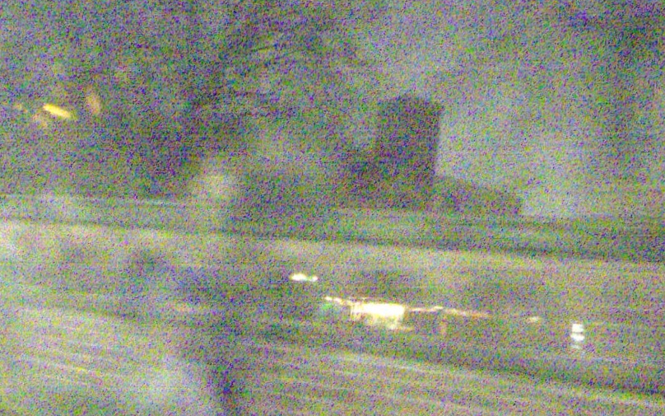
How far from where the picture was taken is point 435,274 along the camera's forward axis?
642cm

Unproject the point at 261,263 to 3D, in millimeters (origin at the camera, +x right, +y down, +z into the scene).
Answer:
(-637, 479, 7190)

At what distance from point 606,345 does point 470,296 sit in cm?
107

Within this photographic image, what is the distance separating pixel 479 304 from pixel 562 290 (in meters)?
0.67

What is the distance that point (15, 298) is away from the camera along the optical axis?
8.69 meters

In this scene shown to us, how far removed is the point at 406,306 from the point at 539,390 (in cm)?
129

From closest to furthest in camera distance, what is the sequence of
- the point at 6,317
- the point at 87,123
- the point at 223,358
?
the point at 223,358 → the point at 6,317 → the point at 87,123

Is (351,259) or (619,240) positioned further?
(351,259)

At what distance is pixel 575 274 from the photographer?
19.3ft

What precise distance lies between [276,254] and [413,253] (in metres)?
1.28

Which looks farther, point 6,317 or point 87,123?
point 87,123

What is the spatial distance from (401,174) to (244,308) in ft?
222

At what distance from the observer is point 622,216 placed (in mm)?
5797

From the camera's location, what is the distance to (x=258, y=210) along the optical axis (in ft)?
24.4

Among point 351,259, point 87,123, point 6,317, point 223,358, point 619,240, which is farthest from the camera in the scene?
point 87,123

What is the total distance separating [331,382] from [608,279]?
230cm

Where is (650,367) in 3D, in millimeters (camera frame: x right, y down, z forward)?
(2143, 1043, 5504)

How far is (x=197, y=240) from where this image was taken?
7.47m

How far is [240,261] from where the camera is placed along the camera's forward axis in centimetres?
725

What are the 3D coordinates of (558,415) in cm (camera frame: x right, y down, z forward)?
(161, 143, 575)

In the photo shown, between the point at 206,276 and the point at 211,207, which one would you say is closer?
the point at 206,276

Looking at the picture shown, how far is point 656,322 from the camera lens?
553cm

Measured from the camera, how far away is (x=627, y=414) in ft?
18.0
